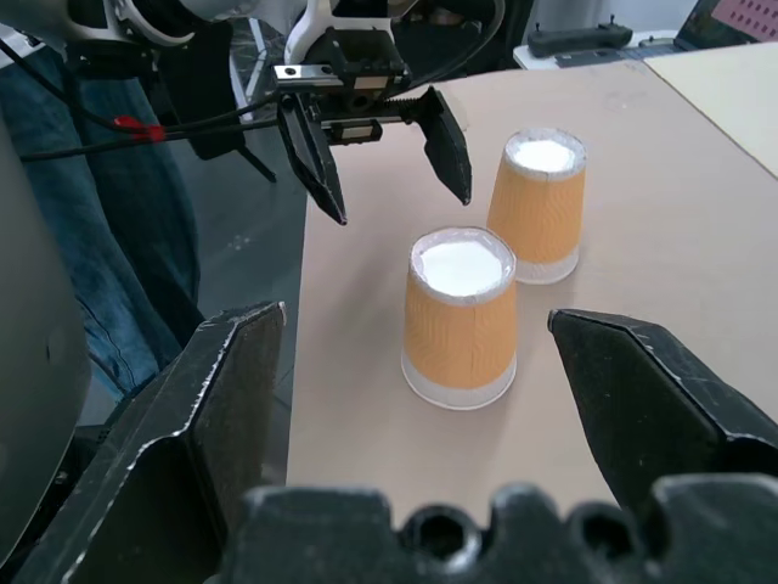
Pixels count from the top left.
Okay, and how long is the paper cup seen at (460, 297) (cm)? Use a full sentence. A ruler laid along the paper cup seen at (460, 297) would read about 10.4 cm.
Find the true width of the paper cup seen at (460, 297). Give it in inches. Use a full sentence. The true width of the paper cup seen at (460, 297) is 2.3 in.
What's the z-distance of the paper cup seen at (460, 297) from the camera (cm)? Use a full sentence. In this image, the depth of the paper cup seen at (460, 297) is roughly 22.4 cm.
